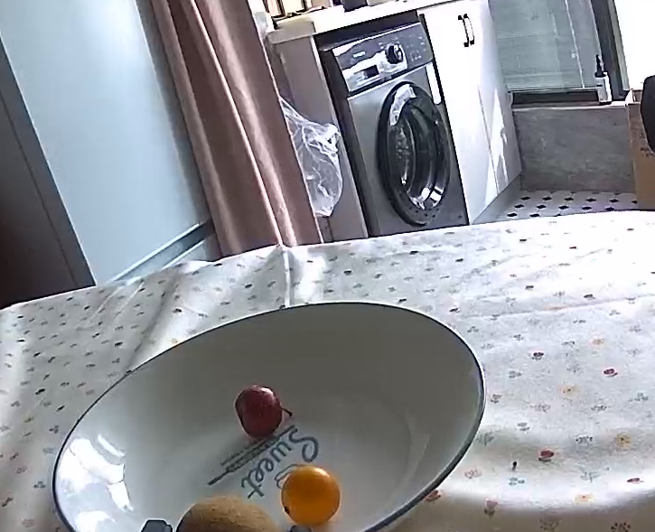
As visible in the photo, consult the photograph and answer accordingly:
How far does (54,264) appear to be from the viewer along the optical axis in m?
1.128

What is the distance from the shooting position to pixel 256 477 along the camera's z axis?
0.308 meters

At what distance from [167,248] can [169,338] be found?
82.0 cm

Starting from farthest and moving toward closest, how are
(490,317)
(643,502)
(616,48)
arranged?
(616,48) → (490,317) → (643,502)

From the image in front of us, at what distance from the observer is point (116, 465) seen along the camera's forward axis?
318 mm

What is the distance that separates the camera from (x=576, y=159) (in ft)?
8.775

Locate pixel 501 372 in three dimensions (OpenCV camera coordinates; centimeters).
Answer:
(9.5, 5.5, 35.4)

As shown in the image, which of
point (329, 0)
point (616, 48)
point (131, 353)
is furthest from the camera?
point (616, 48)

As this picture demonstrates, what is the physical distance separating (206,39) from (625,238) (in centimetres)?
99.3

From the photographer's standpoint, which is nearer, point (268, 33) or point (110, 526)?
point (110, 526)

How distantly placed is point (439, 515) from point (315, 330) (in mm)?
145

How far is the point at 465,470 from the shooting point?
288mm

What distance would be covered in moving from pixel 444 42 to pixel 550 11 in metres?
0.739

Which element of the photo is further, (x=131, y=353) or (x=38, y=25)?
(x=38, y=25)

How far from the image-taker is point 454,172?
2.243 metres

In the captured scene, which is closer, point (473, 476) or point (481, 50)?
point (473, 476)

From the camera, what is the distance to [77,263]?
3.634 feet

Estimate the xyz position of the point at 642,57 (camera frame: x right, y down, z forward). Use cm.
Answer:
(130.9, -89.3, 248.1)

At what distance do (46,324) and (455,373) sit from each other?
43.4 centimetres

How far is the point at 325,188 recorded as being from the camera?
1640 mm

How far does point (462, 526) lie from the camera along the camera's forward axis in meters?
0.255

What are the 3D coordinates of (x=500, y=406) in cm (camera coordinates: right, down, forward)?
(8.8, 6.8, 32.5)

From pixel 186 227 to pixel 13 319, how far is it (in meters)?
0.705
